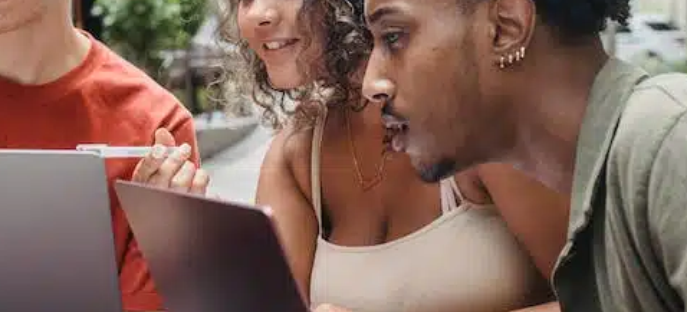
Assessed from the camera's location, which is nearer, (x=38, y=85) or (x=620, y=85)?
(x=620, y=85)

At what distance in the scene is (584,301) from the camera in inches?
53.7

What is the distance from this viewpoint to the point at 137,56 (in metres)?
13.6

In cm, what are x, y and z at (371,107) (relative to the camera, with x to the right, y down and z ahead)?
(4, -8, 212)

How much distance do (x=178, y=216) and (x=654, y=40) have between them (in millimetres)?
10954

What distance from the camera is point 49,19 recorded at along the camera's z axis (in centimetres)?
194

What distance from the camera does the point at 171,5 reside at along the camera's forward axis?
13.4 metres

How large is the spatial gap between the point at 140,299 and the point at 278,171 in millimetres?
320

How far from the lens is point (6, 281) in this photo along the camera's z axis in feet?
3.71

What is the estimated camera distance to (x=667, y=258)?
1.15 meters

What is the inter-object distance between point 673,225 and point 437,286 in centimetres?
84

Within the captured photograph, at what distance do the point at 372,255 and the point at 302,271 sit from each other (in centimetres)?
14

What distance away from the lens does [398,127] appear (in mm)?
1454

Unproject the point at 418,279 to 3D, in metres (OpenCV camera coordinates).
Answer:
(0.11, 0.18, 1.95)

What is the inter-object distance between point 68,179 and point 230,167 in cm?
586

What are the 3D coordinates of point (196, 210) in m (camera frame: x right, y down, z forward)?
(-0.11, 0.04, 1.02)

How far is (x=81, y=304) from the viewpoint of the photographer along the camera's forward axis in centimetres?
112

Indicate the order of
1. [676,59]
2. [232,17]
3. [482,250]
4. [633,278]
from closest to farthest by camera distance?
[633,278], [482,250], [232,17], [676,59]

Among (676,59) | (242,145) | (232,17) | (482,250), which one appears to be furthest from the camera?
(676,59)

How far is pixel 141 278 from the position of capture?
6.29 feet

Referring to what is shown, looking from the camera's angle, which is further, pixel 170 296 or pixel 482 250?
pixel 482 250

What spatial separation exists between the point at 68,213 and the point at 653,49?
32.7 feet

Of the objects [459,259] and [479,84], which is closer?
[479,84]
